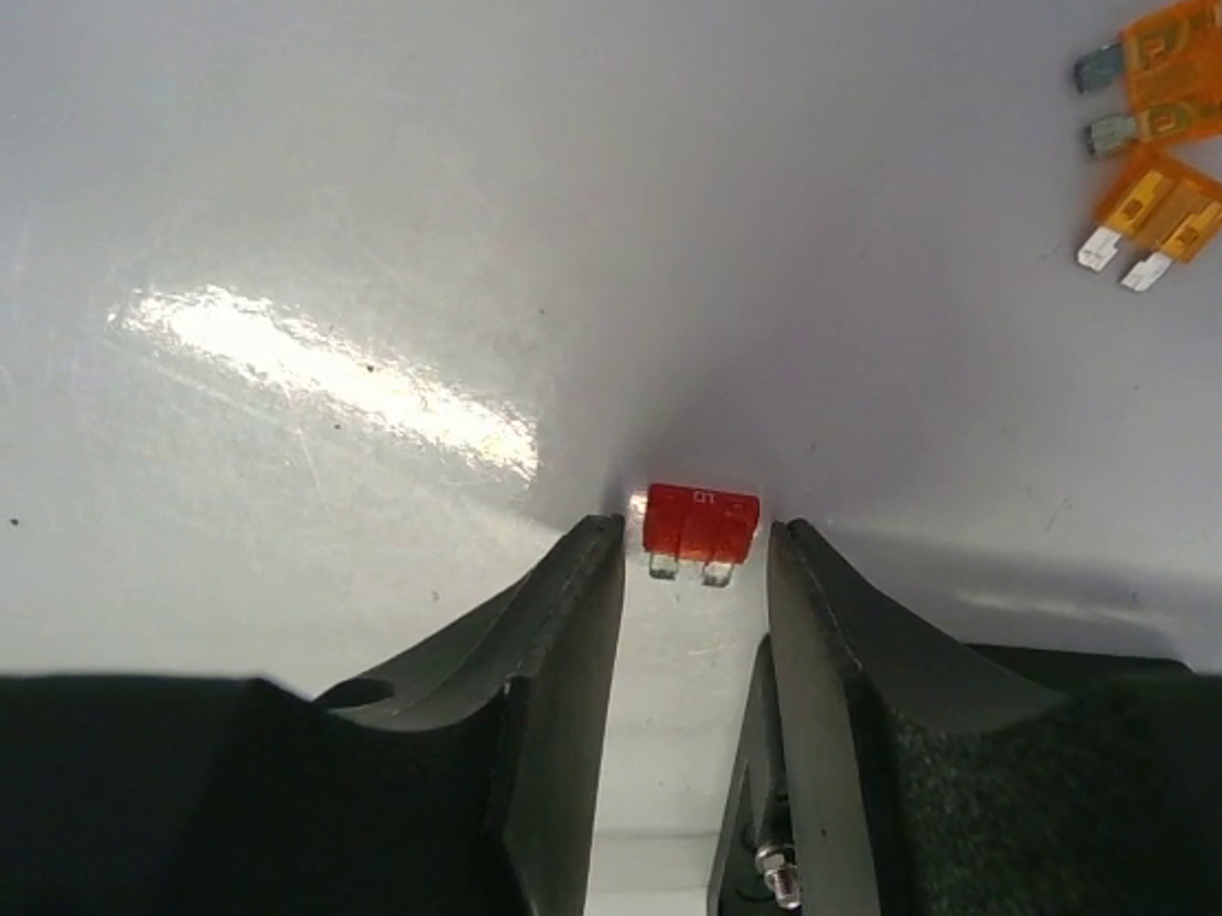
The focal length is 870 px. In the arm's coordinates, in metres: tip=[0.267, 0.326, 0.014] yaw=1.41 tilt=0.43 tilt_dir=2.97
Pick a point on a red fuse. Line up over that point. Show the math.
Red fuse: at (701, 525)
Where the gripper would land: (678, 535)
Gap right in the picture: about 0.005 m
Gap up in the picture: about 0.003 m
Picture right, in the arm's axes = (cos(yaw), sin(yaw)) = (cos(1.41), sin(1.41)) = (0.160, 0.987)
Picture up, in the arm's axes = (-sin(yaw), cos(yaw)) = (-0.987, 0.160)
Move = gap right * picture right + gap up * picture up = 0.005 * (0.160, 0.987) + 0.003 * (-0.987, 0.160) = (-0.002, 0.005) m
New position = tip + move = (0.267, 0.326) + (-0.002, 0.005) = (0.265, 0.331) m
Length of the move = sqrt((-0.002)^2 + 0.005^2) = 0.005 m
Lined up to begin with (within 0.02 m)? 0.005 < 0.02, so yes
